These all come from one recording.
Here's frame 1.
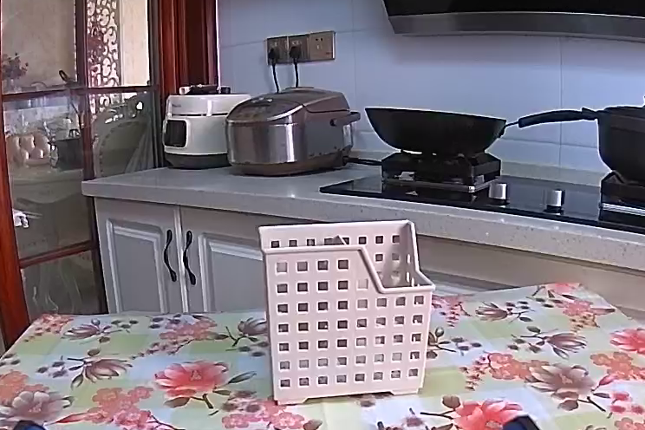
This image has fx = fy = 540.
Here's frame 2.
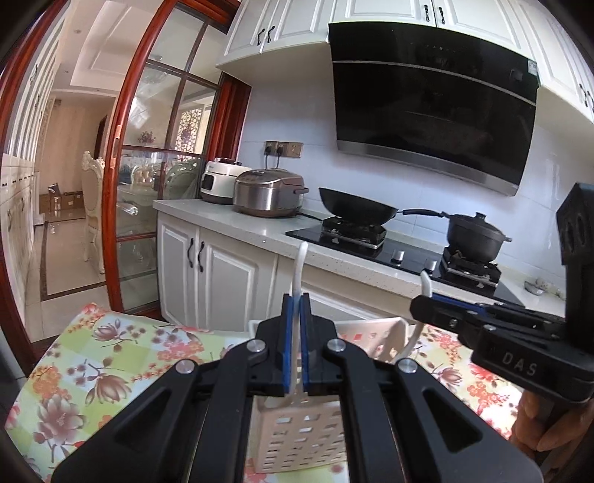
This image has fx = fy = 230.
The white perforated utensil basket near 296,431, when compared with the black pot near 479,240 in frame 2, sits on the left.
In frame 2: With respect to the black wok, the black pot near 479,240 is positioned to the right in the frame.
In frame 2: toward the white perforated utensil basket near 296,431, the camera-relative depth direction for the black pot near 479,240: closer
